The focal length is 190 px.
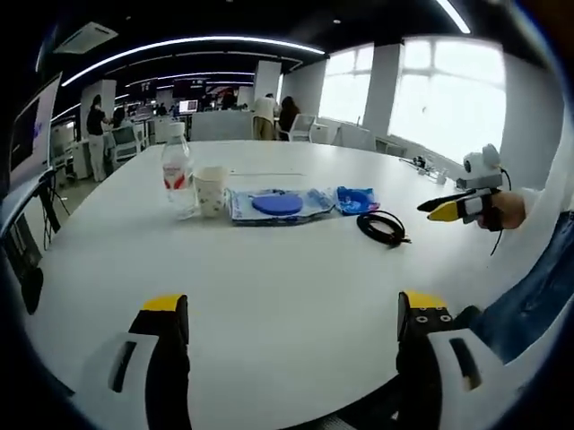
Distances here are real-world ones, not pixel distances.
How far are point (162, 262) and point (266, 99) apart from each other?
10.199 ft

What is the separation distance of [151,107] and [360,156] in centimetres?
366.8

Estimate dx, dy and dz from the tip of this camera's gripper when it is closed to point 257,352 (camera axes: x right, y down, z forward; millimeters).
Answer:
(-32, 89, 26)

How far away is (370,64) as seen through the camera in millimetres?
2469

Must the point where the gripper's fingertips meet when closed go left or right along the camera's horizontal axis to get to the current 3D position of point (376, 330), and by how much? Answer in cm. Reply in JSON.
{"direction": "right", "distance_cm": 10.4}

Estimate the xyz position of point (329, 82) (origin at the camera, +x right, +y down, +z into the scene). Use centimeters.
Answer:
(87.5, -310.6, 366.1)

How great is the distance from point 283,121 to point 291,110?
0.741ft

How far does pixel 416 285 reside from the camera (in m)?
0.246

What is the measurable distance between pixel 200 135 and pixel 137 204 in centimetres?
94.0

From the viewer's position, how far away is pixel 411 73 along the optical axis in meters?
1.795

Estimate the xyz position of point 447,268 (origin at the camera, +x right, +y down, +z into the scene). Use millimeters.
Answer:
(319, 113, 282)

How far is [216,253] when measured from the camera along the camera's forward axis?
0.860 ft

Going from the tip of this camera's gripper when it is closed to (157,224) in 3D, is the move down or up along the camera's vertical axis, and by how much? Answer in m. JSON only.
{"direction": "up", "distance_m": 0.030}

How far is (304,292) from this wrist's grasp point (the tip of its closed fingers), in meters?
0.116

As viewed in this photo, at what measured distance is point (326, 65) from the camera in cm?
362.3

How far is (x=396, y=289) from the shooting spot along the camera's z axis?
0.239m

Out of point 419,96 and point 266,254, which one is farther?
point 419,96

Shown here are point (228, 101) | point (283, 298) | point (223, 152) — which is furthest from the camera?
point (228, 101)

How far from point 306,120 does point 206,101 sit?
3.702 metres

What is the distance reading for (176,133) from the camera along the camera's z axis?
249mm

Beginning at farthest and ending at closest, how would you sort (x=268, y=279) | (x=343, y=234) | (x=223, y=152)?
(x=223, y=152)
(x=343, y=234)
(x=268, y=279)

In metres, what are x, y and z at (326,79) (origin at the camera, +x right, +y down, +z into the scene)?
(0.836, -3.287, 3.733)

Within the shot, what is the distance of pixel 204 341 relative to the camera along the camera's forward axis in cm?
14.7

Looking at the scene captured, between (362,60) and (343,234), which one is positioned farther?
(362,60)

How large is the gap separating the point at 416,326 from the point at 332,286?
7.26 inches

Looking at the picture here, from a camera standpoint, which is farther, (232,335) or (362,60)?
(362,60)

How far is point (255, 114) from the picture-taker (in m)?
2.719
